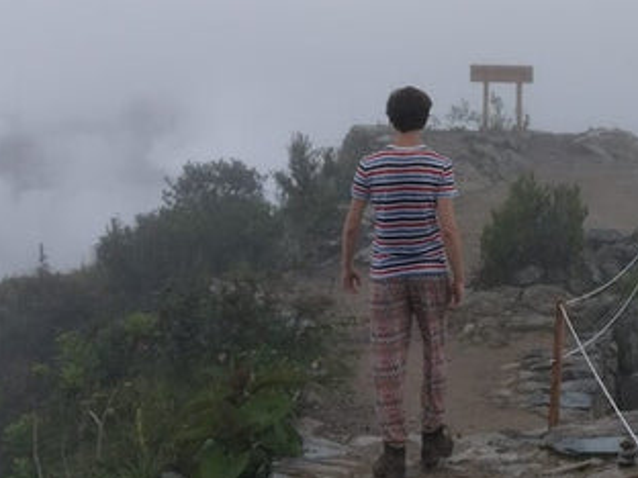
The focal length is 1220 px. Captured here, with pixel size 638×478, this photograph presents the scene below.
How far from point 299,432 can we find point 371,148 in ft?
42.1

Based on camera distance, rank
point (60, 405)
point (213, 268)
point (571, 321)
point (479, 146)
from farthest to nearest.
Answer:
point (479, 146), point (213, 268), point (60, 405), point (571, 321)

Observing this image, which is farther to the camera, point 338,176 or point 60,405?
point 338,176

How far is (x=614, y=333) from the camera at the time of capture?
10.3 m

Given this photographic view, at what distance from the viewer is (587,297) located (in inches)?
419

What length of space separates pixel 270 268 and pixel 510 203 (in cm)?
350

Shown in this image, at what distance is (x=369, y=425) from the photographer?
8.32m

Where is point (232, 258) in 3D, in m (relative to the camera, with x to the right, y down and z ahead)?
(-1.04, 0.23, 15.77)

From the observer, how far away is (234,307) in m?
10.1

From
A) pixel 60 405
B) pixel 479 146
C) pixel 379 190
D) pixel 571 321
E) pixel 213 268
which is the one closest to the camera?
pixel 379 190

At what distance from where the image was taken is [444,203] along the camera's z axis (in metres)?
6.04

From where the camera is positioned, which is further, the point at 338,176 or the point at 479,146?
the point at 479,146

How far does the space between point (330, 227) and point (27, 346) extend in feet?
15.4

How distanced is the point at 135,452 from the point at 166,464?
64 centimetres

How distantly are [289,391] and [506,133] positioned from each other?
56.9ft

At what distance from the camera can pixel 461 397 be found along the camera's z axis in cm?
931

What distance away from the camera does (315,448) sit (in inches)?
279

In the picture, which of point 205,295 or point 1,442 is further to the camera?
point 1,442

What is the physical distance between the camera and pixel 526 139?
24289 mm

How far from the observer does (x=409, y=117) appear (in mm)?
6039

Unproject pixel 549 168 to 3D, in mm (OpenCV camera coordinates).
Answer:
(4381, -1326, 23214)

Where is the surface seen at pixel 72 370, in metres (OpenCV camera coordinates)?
(-2.17, 1.18, 11.95)

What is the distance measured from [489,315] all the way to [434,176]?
17.8ft
